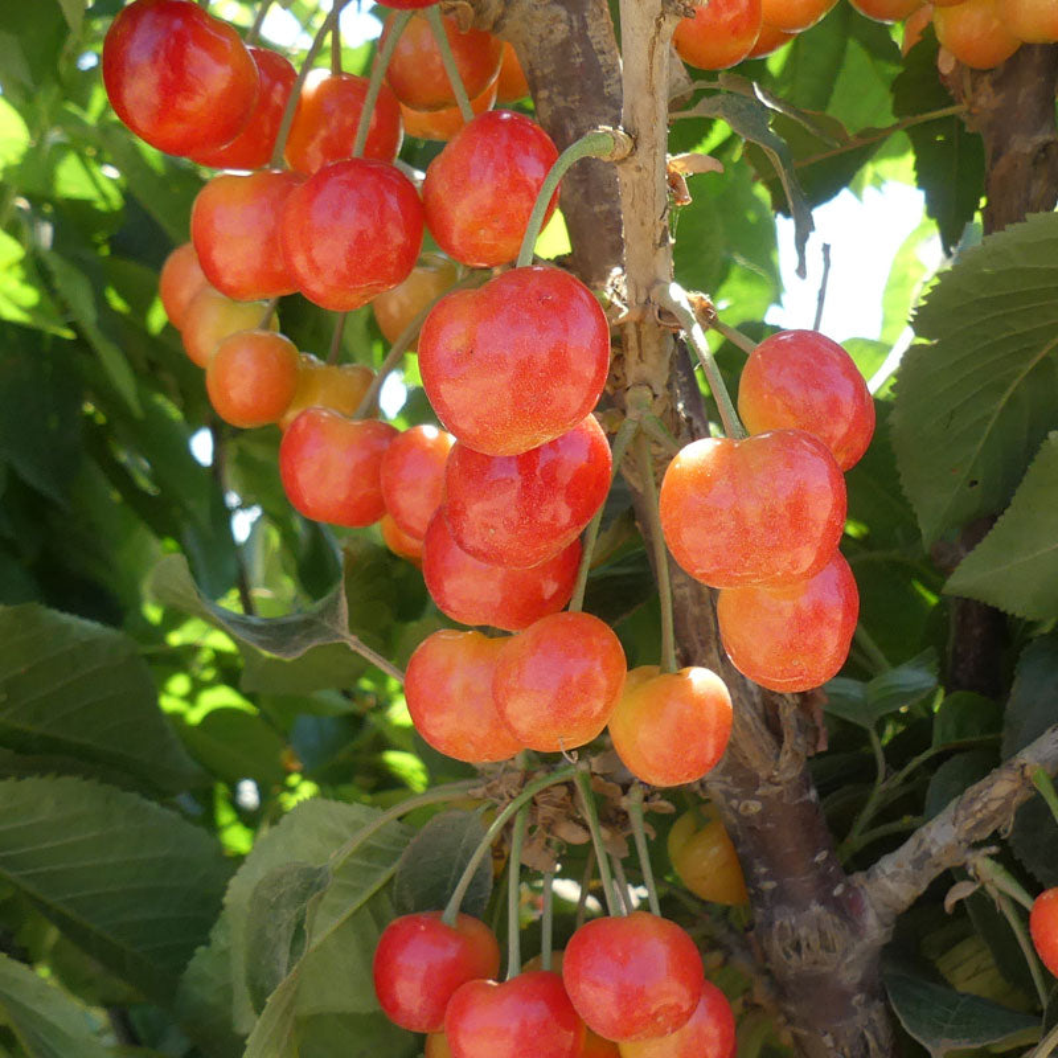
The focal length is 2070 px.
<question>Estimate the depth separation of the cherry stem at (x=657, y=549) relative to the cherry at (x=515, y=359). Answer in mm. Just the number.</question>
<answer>48</answer>
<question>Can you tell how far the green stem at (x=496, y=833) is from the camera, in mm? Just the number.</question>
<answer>327</answer>
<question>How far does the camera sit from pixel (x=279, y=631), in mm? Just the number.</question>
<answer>353</answer>
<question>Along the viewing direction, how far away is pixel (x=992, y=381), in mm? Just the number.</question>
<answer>348</answer>
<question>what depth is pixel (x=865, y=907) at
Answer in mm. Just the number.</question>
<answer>328</answer>
